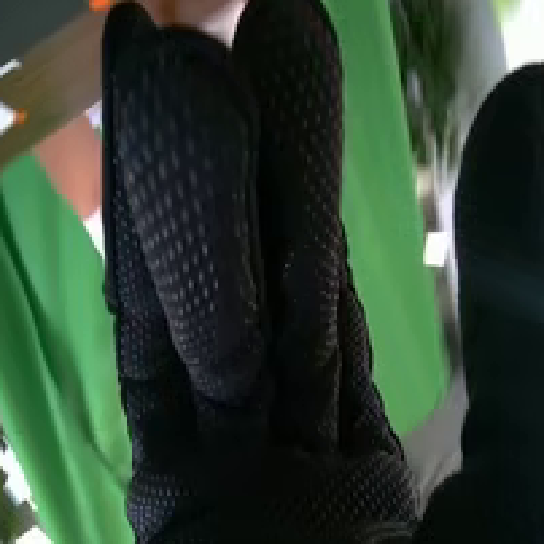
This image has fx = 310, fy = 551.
Measure how much further back pixel (84, 84) is relative to pixel (60, 41). Roughly is fine. Answer in a sentence.
Answer:
Along the viewing axis, pixel (84, 84) lies beyond pixel (60, 41) by 70 millimetres.
Given 230 millimetres, is pixel (30, 117) nearer the camera than that? True or false?
Answer:
false
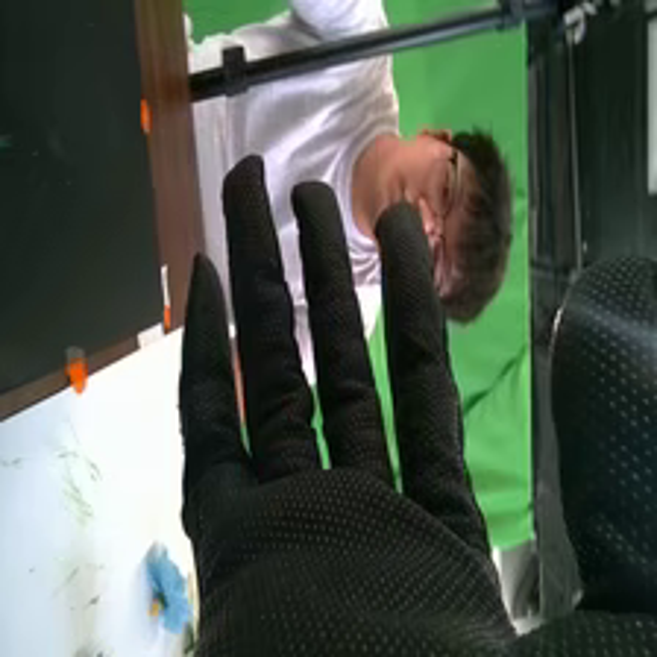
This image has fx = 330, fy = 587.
Measure how much further back pixel (547, 200) is relative to pixel (136, 453). Roughly is fine. Answer in a sentence.
Answer:
Along the viewing axis, pixel (547, 200) lies beyond pixel (136, 453) by 2384 millimetres.
Given 500 millimetres, is pixel (142, 599) nearer the camera than that? True or false?
Answer:
true
